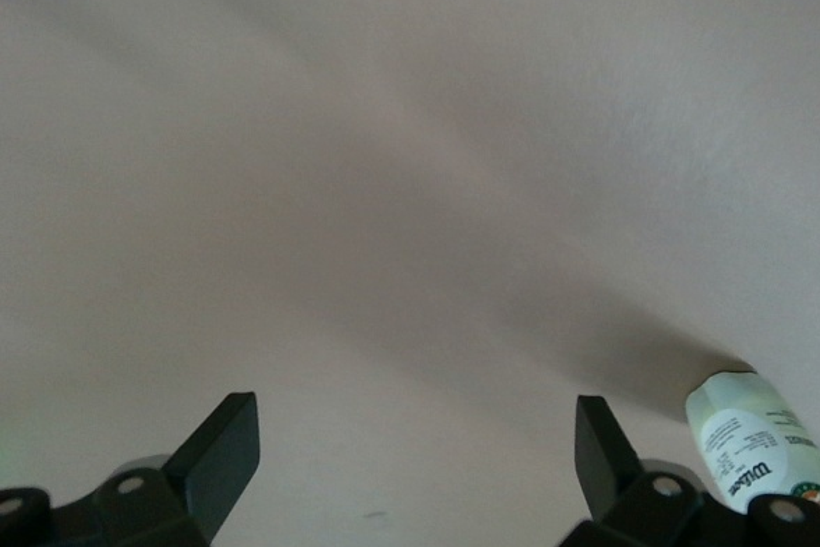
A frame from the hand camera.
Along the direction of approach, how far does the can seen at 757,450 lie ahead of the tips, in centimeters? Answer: 19.3 centimeters or so.
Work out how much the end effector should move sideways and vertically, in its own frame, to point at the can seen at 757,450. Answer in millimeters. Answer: It's 220 millimeters to the right and 110 millimeters down.
